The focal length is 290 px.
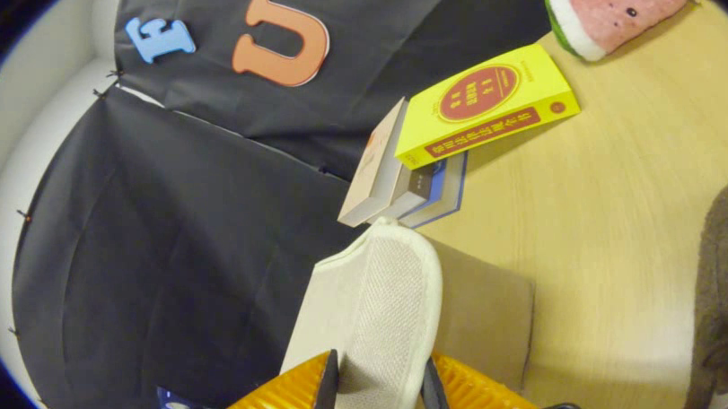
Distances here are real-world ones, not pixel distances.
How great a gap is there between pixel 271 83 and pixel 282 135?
237mm

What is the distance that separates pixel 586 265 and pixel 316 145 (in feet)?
3.094

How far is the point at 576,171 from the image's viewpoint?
0.783 feet

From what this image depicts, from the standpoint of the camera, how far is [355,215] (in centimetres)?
54.7

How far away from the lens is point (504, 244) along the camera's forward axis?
28.8 cm

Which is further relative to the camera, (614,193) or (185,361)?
(185,361)

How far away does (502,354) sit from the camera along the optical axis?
15.9cm

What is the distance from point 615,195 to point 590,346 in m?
0.150

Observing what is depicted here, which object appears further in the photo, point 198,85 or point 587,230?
point 198,85

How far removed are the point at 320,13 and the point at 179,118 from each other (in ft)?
2.449

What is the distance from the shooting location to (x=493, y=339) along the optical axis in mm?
158

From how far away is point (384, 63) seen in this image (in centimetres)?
66.8

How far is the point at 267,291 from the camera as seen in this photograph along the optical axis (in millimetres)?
869

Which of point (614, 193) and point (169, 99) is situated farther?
point (169, 99)

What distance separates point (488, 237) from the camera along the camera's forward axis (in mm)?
319

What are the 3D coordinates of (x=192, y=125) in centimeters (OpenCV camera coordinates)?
(-68.4, -37.0, 95.8)

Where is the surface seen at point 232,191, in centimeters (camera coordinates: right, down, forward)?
(-46.1, -5.8, 93.6)

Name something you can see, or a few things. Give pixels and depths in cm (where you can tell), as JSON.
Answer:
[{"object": "light wooden table", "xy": [614, 210], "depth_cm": 17.7}, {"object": "black booth cloth", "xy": [183, 238], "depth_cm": 82.6}, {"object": "yellow book", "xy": [488, 107], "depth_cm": 33.3}, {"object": "beige slipper", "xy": [367, 317]}]
